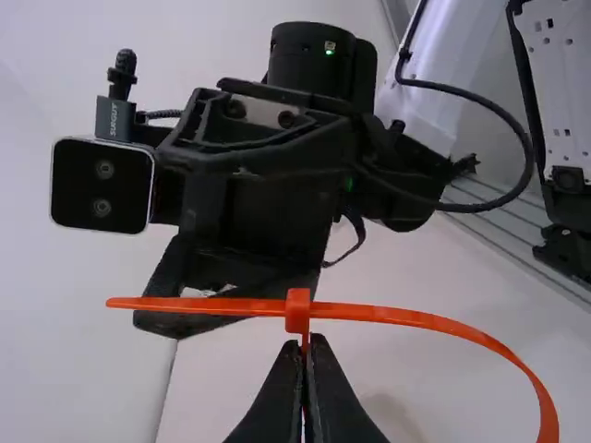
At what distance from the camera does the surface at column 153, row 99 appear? 81.7 cm
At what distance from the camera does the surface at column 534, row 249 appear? 53.7 cm
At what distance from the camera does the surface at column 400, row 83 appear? 26.4 cm
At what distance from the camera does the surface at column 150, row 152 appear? 16.5 cm
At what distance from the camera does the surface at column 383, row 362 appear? 53.9 cm
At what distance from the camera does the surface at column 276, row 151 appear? 12.4 cm
